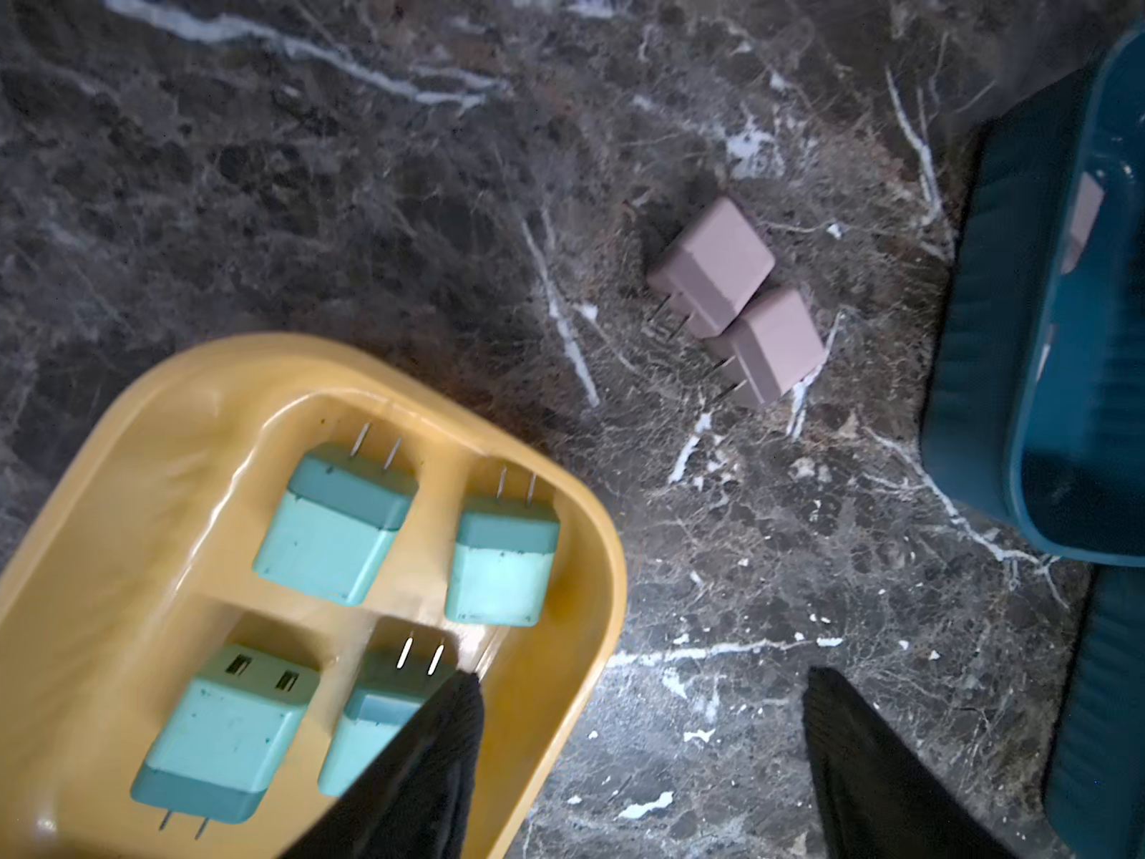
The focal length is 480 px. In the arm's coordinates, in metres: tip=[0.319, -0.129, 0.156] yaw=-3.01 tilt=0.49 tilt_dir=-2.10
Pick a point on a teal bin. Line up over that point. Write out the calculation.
Teal bin: pixel (1088, 365)
Where the gripper would land: (555, 524)
Error right in the image ≈ 0.352 m
Error up in the image ≈ 0.063 m
Image right, in the arm's axes = (cos(yaw), sin(yaw)) = (cos(-3.01), sin(-3.01)) = (-0.991, -0.131)
Image up, in the arm's axes = (-sin(yaw), cos(yaw)) = (0.131, -0.991)
Move = error right × image right + error up × image up = 0.352 × (-0.991, -0.131) + 0.063 × (0.131, -0.991) = (-0.341, -0.109) m
New position = tip + move = (0.319, -0.129) + (-0.341, -0.109) = (-0.022, -0.238) m
Length of the move = √((-0.341)² + (-0.109)²) = 0.358 m
Lined up before the move (within 0.02 m)? 0.358 ≥ 0.02, so no
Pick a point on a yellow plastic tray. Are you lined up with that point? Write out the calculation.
Yellow plastic tray: pixel (129, 585)
Where the gripper would land: (555, 524)
Error right in the image ≈ -0.152 m
Error up in the image ≈ -0.012 m
Image right, in the arm's axes = (cos(yaw), sin(yaw)) = (cos(-3.01), sin(-3.01)) = (-0.991, -0.131)
Image up, in the arm's axes = (-sin(yaw), cos(yaw)) = (0.131, -0.991)
Move = error right × image right + error up × image up = -0.152 × (-0.991, -0.131) + (-0.012) × (0.131, -0.991) = (0.149, 0.032) m
New position = tip + move = (0.319, -0.129) + (0.149, 0.032) = (0.468, -0.097) m
Length of the move = √(0.149² + 0.032²) = 0.152 m
Lined up (within 0.02 m)? 0.152 ≥ 0.02, so no
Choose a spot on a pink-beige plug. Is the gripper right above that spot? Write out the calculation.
Pink-beige plug: pixel (716, 263)
Where the gripper would land: (555, 524)
Error right in the image ≈ 0.072 m
Error up in the image ≈ 0.104 m
Image right, in the arm's axes = (cos(yaw), sin(yaw)) = (cos(-3.01), sin(-3.01)) = (-0.991, -0.131)
Image up, in the arm's axes = (-sin(yaw), cos(yaw)) = (0.131, -0.991)
Move = error right × image right + error up × image up = 0.072 × (-0.991, -0.131) + 0.104 × (0.131, -0.991) = (-0.058, -0.112) m
New position = tip + move = (0.319, -0.129) + (-0.058, -0.112) = (0.261, -0.241) m
Length of the move = √((-0.058)² + (-0.112)²) = 0.126 m
Lined up (within 0.02 m)? 0.126 ≥ 0.02, so no
